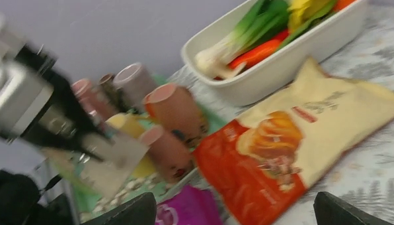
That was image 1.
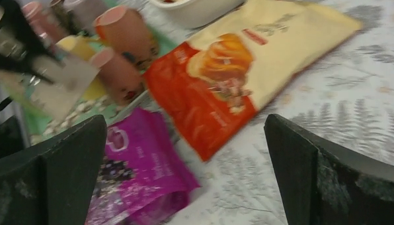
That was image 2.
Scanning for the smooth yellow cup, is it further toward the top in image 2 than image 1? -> Yes
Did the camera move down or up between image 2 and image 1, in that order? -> Up
